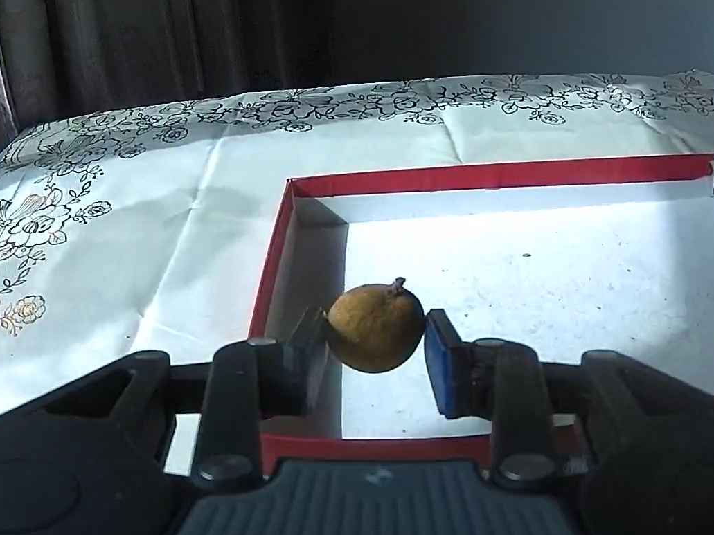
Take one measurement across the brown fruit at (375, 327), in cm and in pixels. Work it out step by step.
True span ≈ 2.5 cm
Opposite edges: (367, 284), (385, 372)
Span in pixels = √((385 - 367)² + (372 - 284)²) = 90 px
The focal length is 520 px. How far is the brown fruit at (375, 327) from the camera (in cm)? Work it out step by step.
Distance from the camera = focal length × true span / span in pixels = 520 × 2.5 / 90 = 14.4 cm
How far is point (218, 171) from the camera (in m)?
0.40
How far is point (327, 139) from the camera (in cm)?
44.0
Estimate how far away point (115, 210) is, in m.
0.36
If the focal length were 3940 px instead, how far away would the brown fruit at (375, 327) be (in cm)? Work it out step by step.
Distance from the camera = focal length × true span / span in pixels = 3940 × 2.5 / 90 = 109.4 cm
